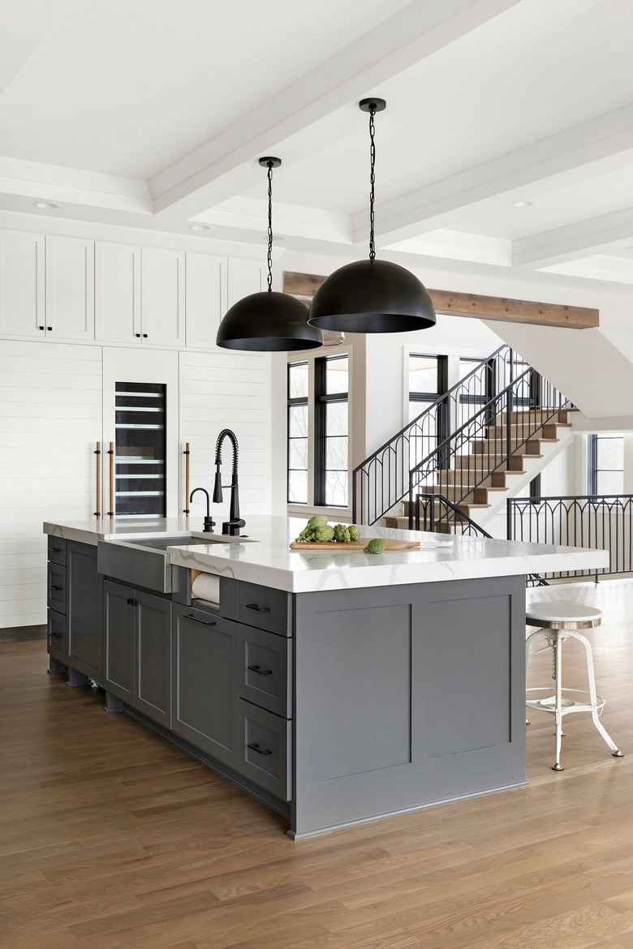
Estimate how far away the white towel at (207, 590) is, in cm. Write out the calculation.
Edges: (206, 573), (206, 602)
Physical size ≈ 11.5 cm
Size in the image = 602 − 573 = 29 px
Focal length ≈ 880 px
Distance = focal length × physical size ÷ size in the image = 880 × 11.5 ÷ 29 = 349.0 cm
